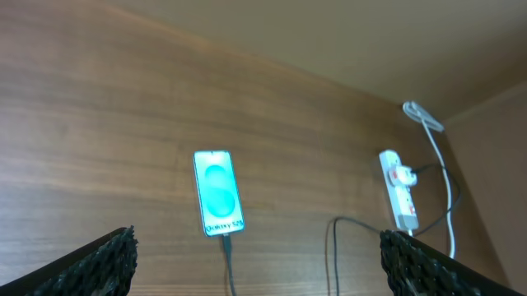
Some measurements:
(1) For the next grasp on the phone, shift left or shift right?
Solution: Left.
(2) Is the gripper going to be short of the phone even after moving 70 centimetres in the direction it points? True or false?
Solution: False.
